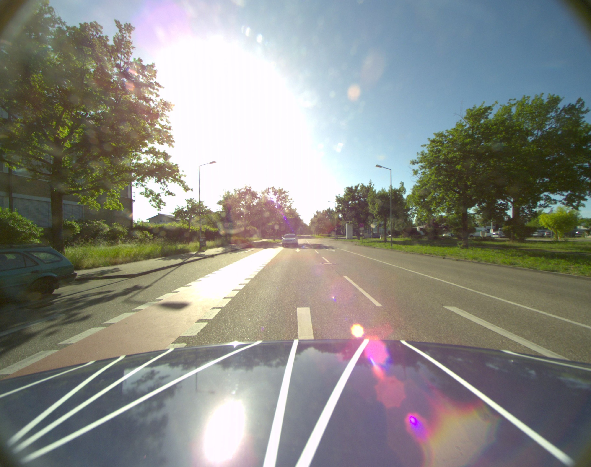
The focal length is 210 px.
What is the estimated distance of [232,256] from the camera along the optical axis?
16509 mm

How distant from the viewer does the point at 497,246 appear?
61.7 ft

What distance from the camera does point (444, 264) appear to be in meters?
11.6

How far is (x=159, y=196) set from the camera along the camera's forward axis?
15.6 meters

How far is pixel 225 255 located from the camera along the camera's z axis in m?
17.4

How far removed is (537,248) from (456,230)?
445 inches

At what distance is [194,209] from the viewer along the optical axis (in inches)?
879

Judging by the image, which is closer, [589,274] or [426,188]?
[589,274]

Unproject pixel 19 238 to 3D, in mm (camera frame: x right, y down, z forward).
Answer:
(-13813, 129, 10333)

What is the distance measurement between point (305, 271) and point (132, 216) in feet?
86.9

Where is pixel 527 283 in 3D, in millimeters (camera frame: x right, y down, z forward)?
(7910, 1631, 7121)

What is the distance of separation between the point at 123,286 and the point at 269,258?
8341 mm

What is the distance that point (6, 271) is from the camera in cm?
536

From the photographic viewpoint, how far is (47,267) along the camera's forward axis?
6158 millimetres

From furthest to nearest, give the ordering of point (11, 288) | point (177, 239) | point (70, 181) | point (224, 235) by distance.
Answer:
point (224, 235) → point (177, 239) → point (70, 181) → point (11, 288)

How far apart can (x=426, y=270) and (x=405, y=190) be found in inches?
736

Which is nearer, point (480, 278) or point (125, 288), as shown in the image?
point (125, 288)

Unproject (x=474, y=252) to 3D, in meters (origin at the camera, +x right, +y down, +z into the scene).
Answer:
(12.10, 1.11, 14.14)

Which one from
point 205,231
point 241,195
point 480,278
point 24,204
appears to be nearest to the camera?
point 480,278

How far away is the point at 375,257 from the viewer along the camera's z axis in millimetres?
14312

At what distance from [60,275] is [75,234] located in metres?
13.2

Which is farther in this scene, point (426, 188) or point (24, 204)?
point (24, 204)

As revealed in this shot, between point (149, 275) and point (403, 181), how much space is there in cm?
2754
